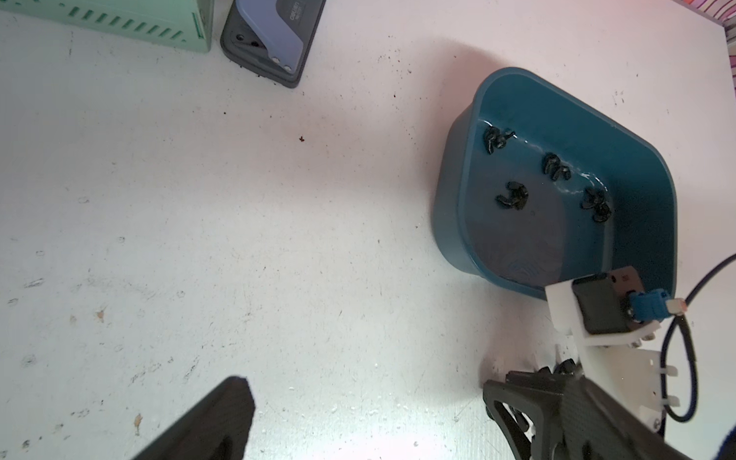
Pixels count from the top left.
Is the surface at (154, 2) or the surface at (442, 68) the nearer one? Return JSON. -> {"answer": "surface at (154, 2)"}
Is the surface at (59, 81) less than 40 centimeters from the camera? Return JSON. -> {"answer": true}
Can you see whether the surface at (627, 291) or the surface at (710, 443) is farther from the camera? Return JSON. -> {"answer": "surface at (710, 443)"}
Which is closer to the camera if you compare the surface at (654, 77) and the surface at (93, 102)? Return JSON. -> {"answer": "surface at (93, 102)"}
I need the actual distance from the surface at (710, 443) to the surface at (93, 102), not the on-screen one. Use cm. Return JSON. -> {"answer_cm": 67.9}
